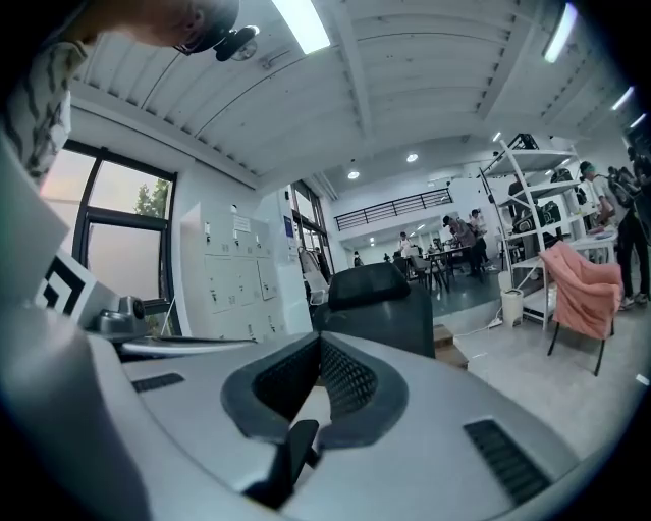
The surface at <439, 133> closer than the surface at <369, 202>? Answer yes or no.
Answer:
yes
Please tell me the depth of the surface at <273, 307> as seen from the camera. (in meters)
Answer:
about 1.64 m
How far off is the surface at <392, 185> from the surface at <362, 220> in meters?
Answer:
about 1.65 m
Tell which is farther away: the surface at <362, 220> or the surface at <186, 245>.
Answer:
the surface at <362, 220>
